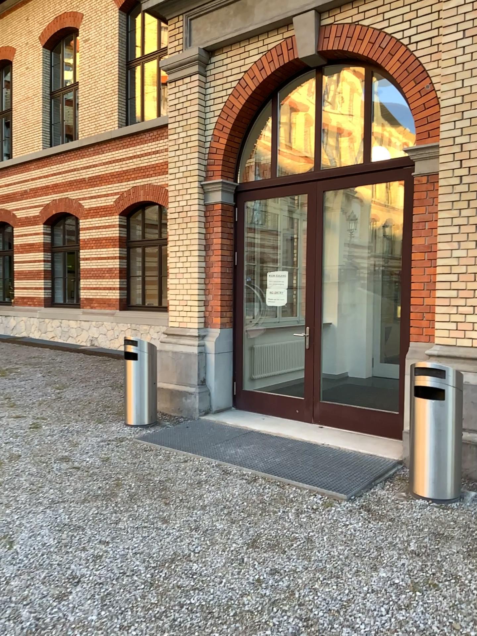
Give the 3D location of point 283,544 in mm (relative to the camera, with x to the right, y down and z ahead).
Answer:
(286, 1455, 3289)

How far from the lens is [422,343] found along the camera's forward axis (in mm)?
4828

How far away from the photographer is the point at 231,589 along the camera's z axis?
283 centimetres

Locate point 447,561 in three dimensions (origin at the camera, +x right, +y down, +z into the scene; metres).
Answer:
(1.22, 1.46, 3.08)

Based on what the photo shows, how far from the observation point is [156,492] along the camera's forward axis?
4047 mm

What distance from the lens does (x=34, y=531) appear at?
3.41m

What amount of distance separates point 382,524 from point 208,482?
4.59 feet

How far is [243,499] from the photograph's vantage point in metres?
3.93

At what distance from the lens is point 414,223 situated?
491cm

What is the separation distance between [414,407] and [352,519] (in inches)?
38.2

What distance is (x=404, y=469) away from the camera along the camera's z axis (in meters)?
4.42

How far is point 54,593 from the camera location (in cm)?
276

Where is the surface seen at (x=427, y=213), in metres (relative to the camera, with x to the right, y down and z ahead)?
(1.73, -0.89, 4.81)

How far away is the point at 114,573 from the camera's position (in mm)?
2955
